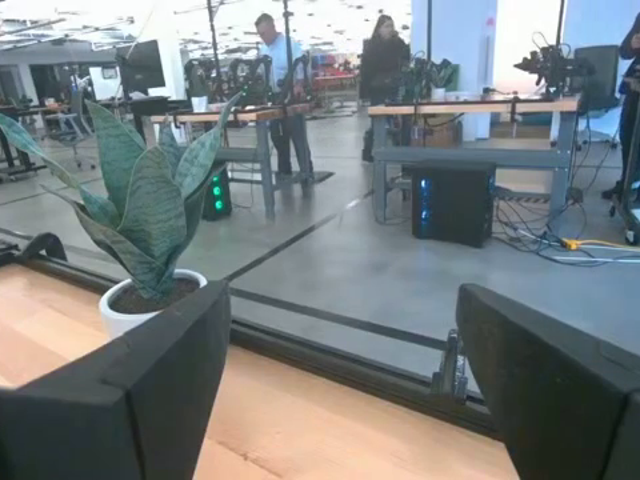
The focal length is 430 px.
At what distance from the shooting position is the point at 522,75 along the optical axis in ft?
9.630

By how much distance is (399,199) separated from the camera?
3324 mm

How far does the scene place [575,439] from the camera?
2.69 inches

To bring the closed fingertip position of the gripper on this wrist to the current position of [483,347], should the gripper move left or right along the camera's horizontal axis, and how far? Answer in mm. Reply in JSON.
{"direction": "right", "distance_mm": 28}

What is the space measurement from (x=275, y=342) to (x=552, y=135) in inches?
112.20

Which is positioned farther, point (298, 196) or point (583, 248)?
point (298, 196)

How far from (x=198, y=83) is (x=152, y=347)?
354.8 centimetres

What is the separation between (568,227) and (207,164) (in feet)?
10.013

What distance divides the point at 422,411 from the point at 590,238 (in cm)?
284.9

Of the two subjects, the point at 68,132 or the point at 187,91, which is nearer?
the point at 187,91

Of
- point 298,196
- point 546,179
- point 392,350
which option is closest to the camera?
point 392,350

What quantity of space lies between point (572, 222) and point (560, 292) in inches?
42.16

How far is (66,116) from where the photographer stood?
4.153m

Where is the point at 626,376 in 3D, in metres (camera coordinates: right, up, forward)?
(0.044, -0.020, 0.064)

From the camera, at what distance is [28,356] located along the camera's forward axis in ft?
1.406

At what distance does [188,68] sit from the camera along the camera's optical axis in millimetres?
3313

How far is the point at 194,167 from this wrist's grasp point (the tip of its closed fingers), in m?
0.274

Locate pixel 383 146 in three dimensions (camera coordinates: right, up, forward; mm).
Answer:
(422, 631, 2937)

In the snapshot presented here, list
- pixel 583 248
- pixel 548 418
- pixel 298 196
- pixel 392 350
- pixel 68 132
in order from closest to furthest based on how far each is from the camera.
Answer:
pixel 548 418
pixel 392 350
pixel 583 248
pixel 298 196
pixel 68 132

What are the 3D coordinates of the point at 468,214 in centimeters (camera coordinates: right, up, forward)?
(89.6, 15.7, 265.8)

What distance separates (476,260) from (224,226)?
1.729 m

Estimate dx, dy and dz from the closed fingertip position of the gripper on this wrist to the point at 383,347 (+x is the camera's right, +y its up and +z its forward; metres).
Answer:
(0.243, -0.408, 1.630)

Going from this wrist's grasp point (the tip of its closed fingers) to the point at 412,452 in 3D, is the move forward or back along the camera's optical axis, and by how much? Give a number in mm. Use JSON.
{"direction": "forward", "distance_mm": 176}

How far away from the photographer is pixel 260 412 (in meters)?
0.333

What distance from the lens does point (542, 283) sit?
2.197 m

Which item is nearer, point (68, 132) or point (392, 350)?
point (392, 350)

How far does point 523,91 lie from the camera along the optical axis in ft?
9.022
